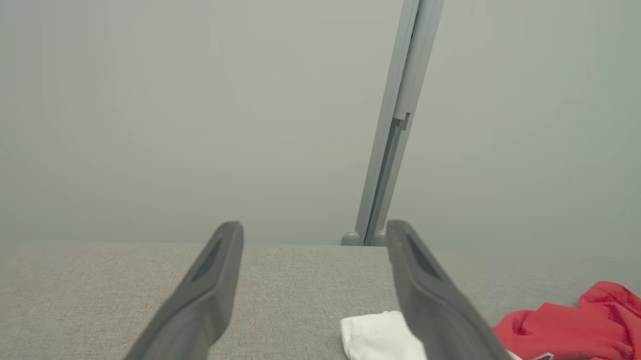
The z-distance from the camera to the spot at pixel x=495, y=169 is 0.78 m.
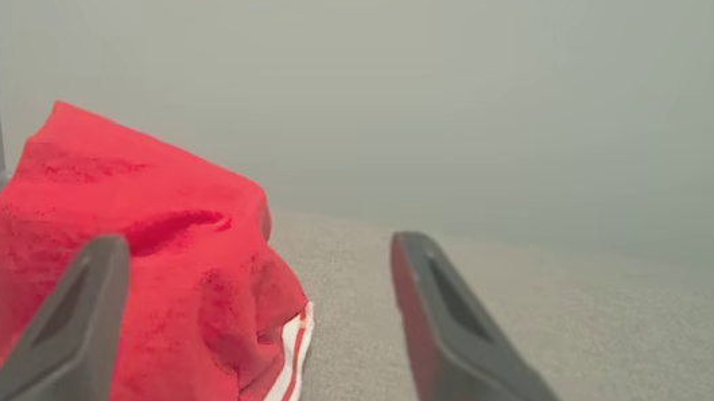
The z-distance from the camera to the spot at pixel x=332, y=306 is 0.37 m.
